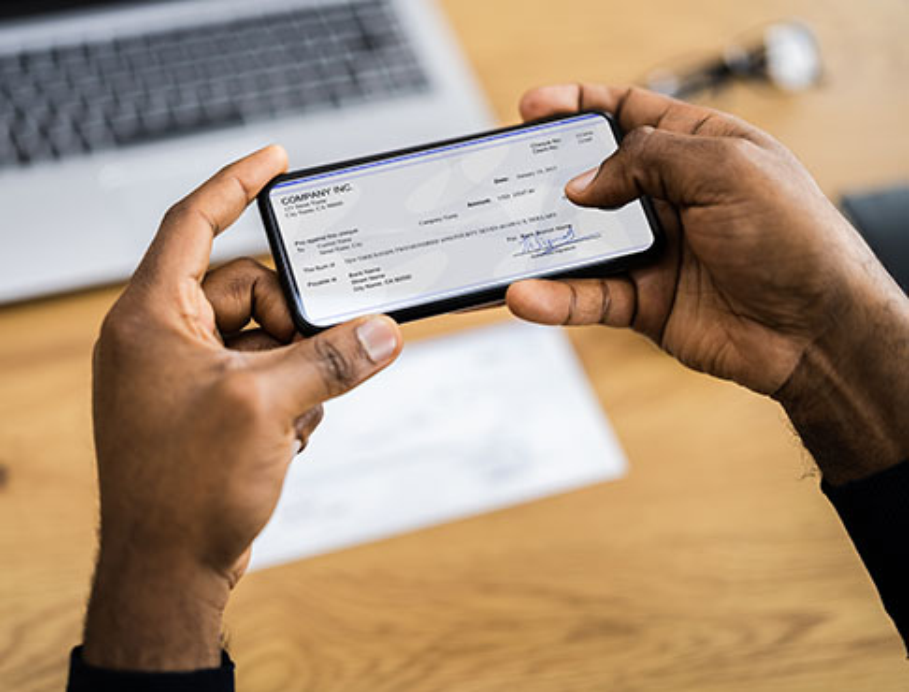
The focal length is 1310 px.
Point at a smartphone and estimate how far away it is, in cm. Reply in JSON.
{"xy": [449, 225], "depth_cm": 52.1}
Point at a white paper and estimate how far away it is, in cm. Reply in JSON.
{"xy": [446, 444], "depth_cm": 58.9}
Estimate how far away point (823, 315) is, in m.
0.497
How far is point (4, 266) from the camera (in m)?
0.605
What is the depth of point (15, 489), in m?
0.565
